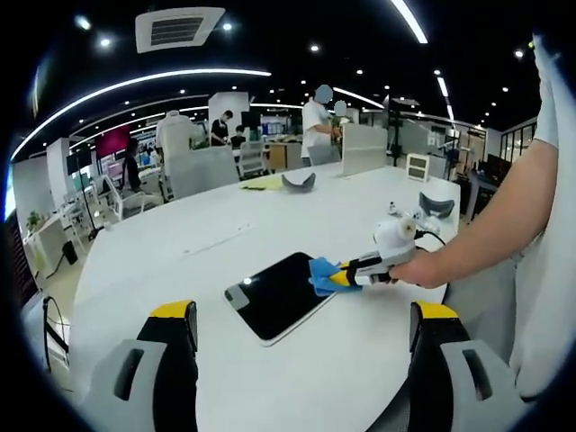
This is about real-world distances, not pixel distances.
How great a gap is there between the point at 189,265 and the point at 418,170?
1.54m

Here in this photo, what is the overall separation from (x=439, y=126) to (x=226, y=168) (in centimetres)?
652.1

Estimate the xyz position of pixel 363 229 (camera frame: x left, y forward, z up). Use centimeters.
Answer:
(-21.1, 61.3, -3.1)

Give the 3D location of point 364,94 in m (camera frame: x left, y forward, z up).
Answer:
(-2.070, 4.912, 4.084)

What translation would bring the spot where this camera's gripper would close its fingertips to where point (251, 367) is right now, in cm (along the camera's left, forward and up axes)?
(7.3, 10.3, -18.1)

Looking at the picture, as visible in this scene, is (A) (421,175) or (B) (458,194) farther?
(A) (421,175)

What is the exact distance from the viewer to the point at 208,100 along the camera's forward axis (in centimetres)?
492.9

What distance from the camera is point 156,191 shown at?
2.10 m

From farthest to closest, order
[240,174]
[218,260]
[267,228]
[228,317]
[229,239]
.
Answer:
1. [240,174]
2. [267,228]
3. [229,239]
4. [218,260]
5. [228,317]

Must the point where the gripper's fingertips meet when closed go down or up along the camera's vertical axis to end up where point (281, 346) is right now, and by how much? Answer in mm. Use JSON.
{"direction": "down", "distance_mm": 159}

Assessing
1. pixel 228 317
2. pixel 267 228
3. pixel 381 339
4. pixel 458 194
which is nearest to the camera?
pixel 381 339

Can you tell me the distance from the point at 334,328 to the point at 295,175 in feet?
3.63

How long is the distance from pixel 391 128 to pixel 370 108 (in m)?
4.49

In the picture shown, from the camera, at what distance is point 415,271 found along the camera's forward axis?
10.65 inches

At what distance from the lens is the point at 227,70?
301.7cm

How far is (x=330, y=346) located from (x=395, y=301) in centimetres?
17.1

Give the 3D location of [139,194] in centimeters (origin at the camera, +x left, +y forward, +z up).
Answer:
(204.9, 178.8, 33.2)

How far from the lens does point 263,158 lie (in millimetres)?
3202

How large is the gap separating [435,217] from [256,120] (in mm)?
4121

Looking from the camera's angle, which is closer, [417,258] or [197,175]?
[417,258]

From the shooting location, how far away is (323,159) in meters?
1.75

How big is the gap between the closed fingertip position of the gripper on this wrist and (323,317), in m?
0.24

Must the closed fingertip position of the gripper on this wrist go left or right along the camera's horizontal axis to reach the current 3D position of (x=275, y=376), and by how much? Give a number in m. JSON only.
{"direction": "left", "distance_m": 0.034}

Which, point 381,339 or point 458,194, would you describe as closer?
point 381,339

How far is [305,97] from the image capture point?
5.29 m

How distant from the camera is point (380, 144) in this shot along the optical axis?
4.953ft

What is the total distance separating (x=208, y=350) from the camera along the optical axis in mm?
244
